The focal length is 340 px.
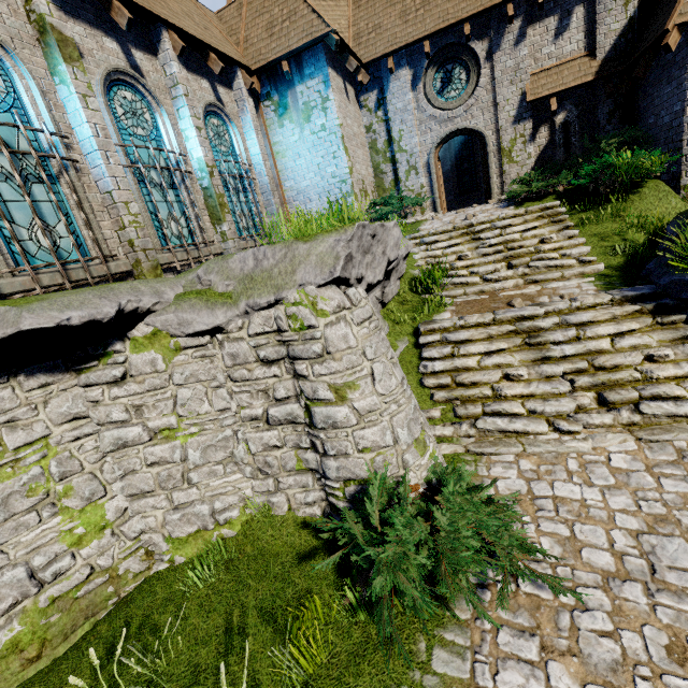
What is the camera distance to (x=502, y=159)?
12.7 metres

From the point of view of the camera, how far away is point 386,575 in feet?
11.5

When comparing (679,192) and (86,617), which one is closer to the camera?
(86,617)

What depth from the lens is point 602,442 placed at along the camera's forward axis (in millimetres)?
5457

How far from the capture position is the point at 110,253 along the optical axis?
281 inches

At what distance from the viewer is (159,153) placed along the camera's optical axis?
858 centimetres

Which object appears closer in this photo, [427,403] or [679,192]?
[427,403]

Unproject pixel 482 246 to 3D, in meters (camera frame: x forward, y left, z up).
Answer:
(10.02, -4.02, 2.83)

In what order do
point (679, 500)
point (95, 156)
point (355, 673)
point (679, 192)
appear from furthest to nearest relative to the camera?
point (679, 192) > point (95, 156) > point (679, 500) > point (355, 673)

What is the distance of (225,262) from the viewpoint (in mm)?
5512

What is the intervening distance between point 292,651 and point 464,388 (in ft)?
16.2

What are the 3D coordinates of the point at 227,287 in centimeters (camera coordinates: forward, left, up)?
(533, 181, 87)

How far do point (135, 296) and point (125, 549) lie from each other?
12.2 feet

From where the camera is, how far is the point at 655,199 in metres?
9.22

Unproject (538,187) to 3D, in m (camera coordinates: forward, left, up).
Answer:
(10.99, -6.20, 5.00)

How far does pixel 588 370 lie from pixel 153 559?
8.00m

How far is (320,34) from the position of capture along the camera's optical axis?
10430mm

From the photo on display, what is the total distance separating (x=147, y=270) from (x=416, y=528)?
7184 mm

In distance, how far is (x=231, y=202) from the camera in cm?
1088

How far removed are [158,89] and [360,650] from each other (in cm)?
1186

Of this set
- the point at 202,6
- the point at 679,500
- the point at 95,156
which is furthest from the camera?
the point at 202,6

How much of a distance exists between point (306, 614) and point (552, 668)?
2.47 meters

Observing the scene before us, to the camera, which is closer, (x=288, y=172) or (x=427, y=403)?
(x=427, y=403)
